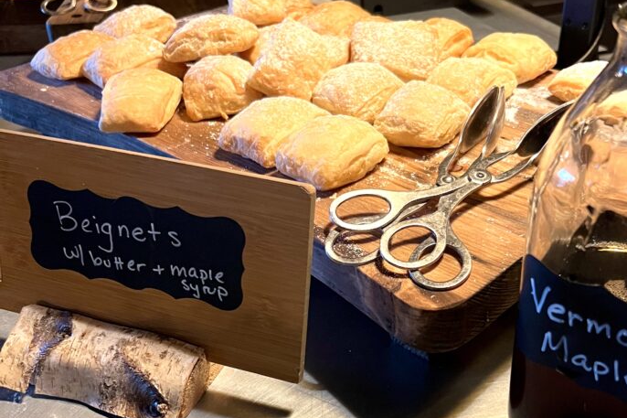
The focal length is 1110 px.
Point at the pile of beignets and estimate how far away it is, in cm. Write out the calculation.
Location: (293, 75)
Edge pixels: (32, 64), (545, 71)
Apparent span = √((545 - 32)² + (71 - 64)²) = 513 px
True span ≈ 42.4 cm
Depth = focal length × true span / apparent span = 1110 × 42.4 / 513 = 91.7 cm
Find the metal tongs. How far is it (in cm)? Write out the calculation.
Location: (442, 196)
Edge pixels: (355, 265), (568, 104)
Apparent span = √((568 - 355)² + (265 - 104)²) = 267 px
True span ≈ 18.3 cm
Depth = focal length × true span / apparent span = 1110 × 18.3 / 267 = 76.1 cm
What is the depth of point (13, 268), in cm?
72.1
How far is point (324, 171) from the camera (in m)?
0.786
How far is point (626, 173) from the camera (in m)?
0.629
